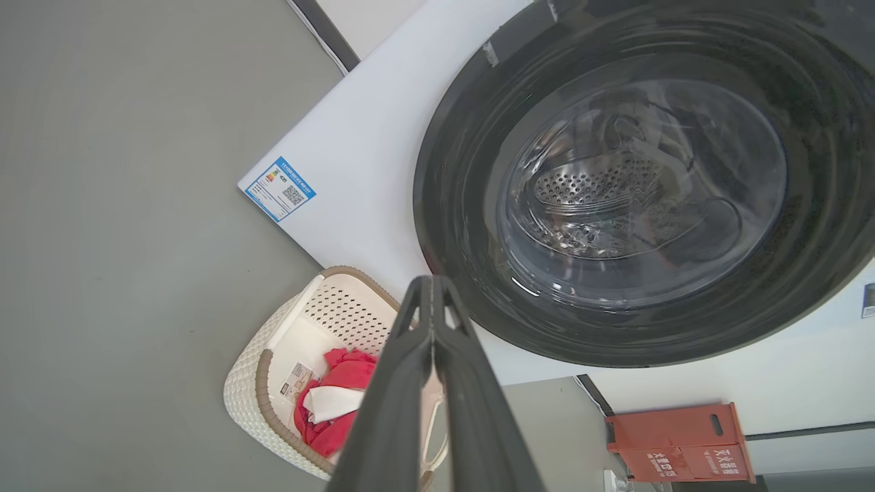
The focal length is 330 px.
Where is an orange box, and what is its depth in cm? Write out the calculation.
Pixel: (676, 445)
Edges: (608, 447), (745, 442)
Size in the image = √((745 - 608)² + (447 - 442)²) = 137 px
Real size ≈ 45.4 cm
Depth = focal length × real size / size in the image = 330 × 45.4 / 137 = 109.4 cm
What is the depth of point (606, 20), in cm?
25.7
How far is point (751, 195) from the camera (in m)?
0.340
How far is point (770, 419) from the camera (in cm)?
114.3
